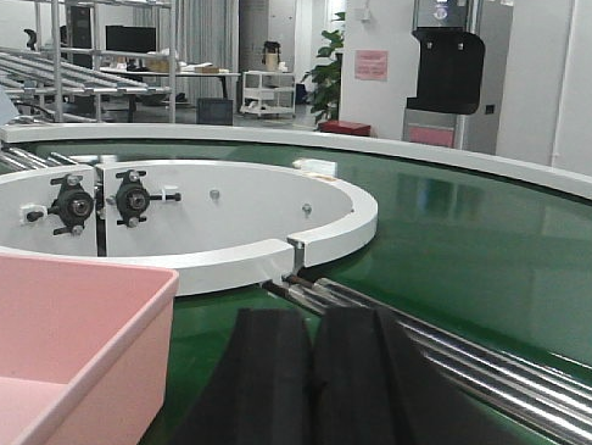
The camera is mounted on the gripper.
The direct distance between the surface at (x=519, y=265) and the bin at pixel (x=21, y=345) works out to 599 mm.
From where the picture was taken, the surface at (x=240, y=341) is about 102 mm away.
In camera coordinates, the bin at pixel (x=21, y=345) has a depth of 470 mm.
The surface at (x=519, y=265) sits 793 mm from the camera.
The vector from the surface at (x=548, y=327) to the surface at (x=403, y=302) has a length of 147 mm.
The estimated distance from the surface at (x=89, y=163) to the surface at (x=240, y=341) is 1078 mm.
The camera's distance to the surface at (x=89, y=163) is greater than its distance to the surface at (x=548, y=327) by 491 mm.
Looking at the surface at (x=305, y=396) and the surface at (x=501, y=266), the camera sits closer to the surface at (x=305, y=396).
